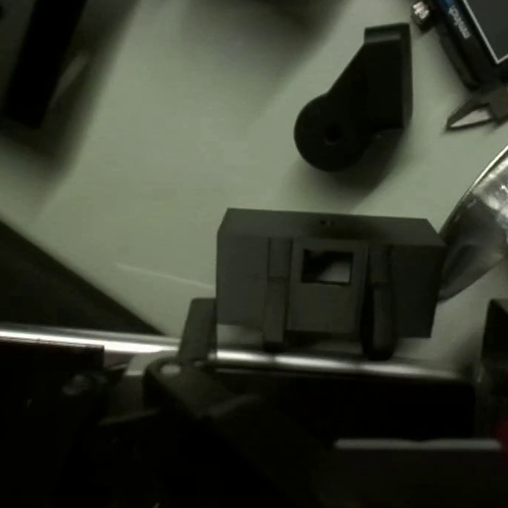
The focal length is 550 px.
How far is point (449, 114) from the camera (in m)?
0.197
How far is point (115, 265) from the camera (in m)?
0.227
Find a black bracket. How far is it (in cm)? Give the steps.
Pixel: (364, 97)
Endpoints: (314, 166), (410, 46)
Size in pixels = sqrt((410 - 314)^2 + (166 - 46)^2) = 154 px
Real size ≈ 4.5 cm
Distance = focal length * real size / size in pixels = 550 * 4.5 / 154 = 16.1 cm
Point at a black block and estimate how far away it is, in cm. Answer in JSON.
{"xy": [327, 309], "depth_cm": 15.9}
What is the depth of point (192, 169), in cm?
21.1
